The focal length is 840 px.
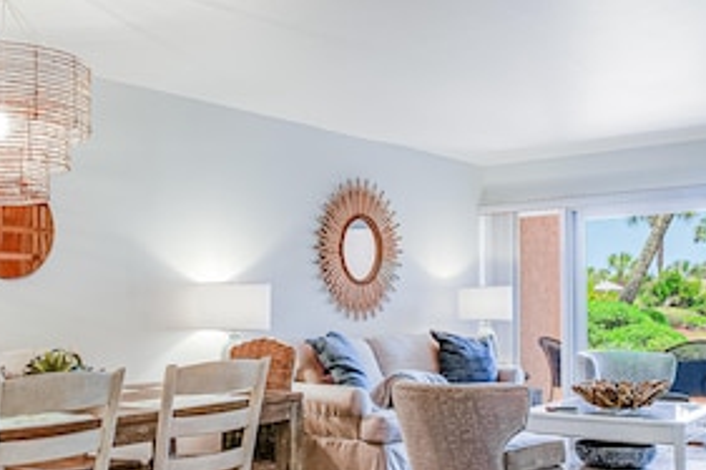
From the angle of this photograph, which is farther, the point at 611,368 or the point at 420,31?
the point at 611,368

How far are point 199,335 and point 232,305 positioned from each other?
50 centimetres

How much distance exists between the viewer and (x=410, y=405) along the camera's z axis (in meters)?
3.92

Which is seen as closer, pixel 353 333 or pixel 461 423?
pixel 461 423

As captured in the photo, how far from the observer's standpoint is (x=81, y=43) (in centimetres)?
407

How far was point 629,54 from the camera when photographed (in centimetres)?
464

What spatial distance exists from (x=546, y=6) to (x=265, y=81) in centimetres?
173

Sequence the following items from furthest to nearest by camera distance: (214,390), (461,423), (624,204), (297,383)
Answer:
(624,204) → (297,383) → (461,423) → (214,390)

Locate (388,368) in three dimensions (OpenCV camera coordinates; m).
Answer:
(0.24, 0.98, 6.11)

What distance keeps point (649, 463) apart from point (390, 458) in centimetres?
161

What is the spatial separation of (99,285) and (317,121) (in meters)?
2.19

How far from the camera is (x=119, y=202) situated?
186 inches

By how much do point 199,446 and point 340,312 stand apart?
78.0 inches

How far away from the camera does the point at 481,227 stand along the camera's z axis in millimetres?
8083

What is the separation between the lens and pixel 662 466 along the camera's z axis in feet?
17.6

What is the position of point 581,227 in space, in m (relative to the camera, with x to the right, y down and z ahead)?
(1.96, -0.04, 7.66)

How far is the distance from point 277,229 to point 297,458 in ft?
8.52

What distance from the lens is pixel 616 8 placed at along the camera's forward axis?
3.94m

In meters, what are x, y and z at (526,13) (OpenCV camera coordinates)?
(0.75, -0.97, 3.95)

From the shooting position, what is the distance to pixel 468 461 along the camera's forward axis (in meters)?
3.81

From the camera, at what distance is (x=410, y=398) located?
3.91 metres

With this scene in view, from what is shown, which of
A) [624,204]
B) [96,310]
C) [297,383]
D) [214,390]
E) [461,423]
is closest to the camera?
[214,390]

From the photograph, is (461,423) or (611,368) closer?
(461,423)
